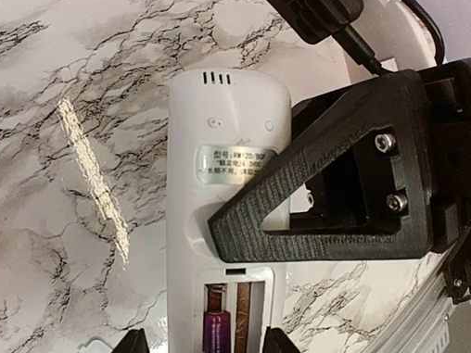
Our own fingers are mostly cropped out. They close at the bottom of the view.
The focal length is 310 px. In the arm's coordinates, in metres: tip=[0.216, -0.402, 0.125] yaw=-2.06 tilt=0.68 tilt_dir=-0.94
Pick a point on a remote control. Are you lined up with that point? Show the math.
Remote control: at (215, 194)
Spot straight below the gripper: (197, 337)
Error right in the image ≈ 0.002 m
Error up in the image ≈ 0.050 m
Image right, in the arm's axes = (cos(yaw), sin(yaw)) = (cos(-2.06), sin(-2.06)) = (-0.470, -0.883)
Image up, in the arm's axes = (-sin(yaw), cos(yaw)) = (0.883, -0.470)
Move = error right * image right + error up * image up = 0.002 * (-0.470, -0.883) + 0.050 * (0.883, -0.470) = (0.043, -0.025) m
Target = tip + move = (0.216, -0.402) + (0.043, -0.025) = (0.259, -0.427) m
Length of the move = sqrt(0.043^2 + (-0.025)^2) = 0.050 m
Lined up (within 0.02 m)? 0.050 >= 0.02, so no
